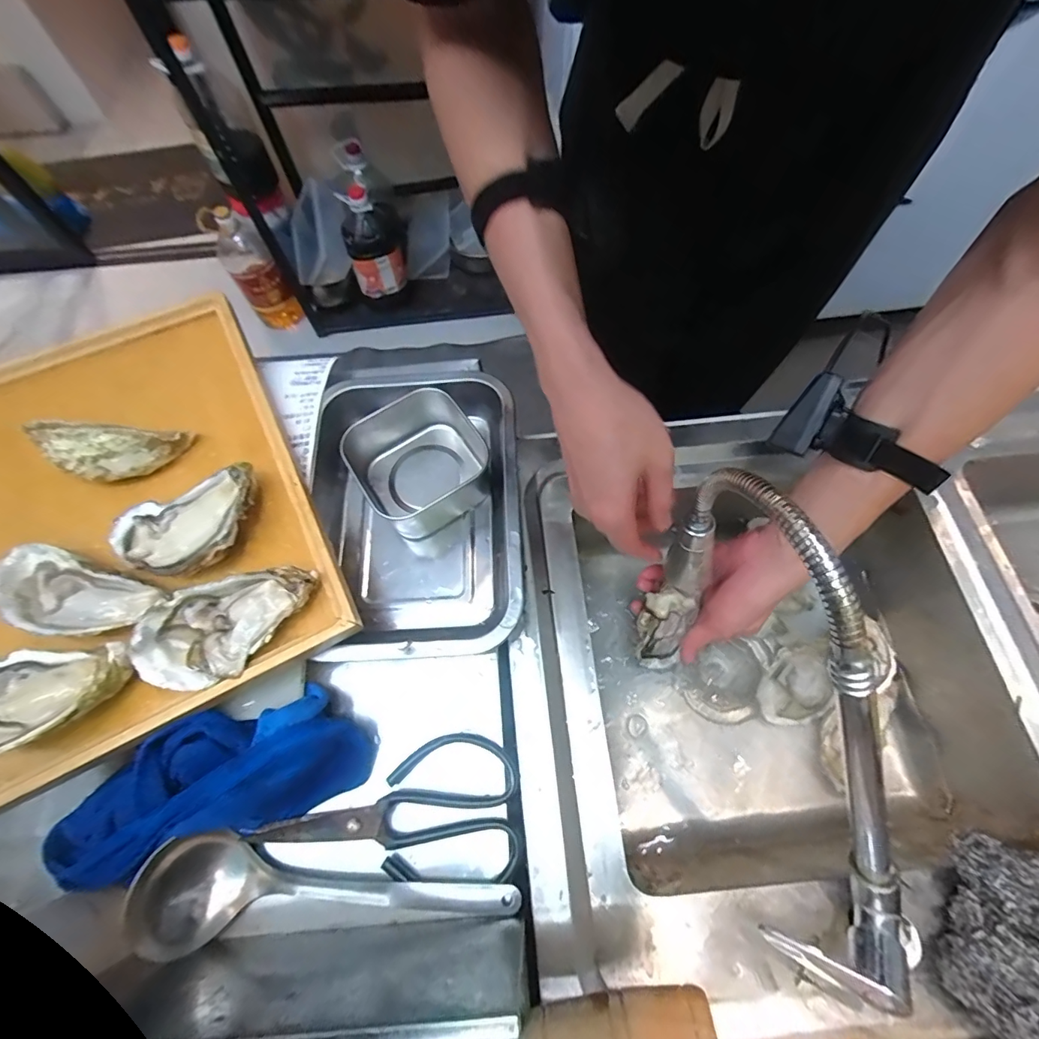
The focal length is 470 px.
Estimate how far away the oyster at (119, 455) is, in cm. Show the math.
Edge pixels: (23, 428), (195, 440)
Physical span ≈ 13.6 cm
Apparent span = √((195 − 23)² + (440 − 428)²) = 172 px
Depth = focal length × physical span / apparent span = 470 × 13.6 / 172 = 37.2 cm
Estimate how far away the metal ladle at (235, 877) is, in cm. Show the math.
Edge pixels: (124, 937), (511, 885)
Physical span ≈ 25.1 cm
Apparent span = √((511 − 124)² + (937 − 885)²) = 390 px
Depth = focal length × physical span / apparent span = 470 × 25.1 / 390 = 30.2 cm
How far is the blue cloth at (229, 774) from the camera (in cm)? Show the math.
Edge pixels: (42, 859), (371, 734)
Physical span ≈ 24.0 cm
Apparent span = √((371 − 42)² + (859 − 734)²) = 352 px
Depth = focal length × physical span / apparent span = 470 × 24.0 / 352 = 32.0 cm
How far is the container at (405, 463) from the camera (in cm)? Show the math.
Edge pixels: (383, 406), (456, 520)
Physical span ≈ 12.2 cm
Apparent span = √((456 − 383)² + (520 − 406)²) = 135 px
Depth = focal length × physical span / apparent span = 470 × 12.2 / 135 = 42.5 cm
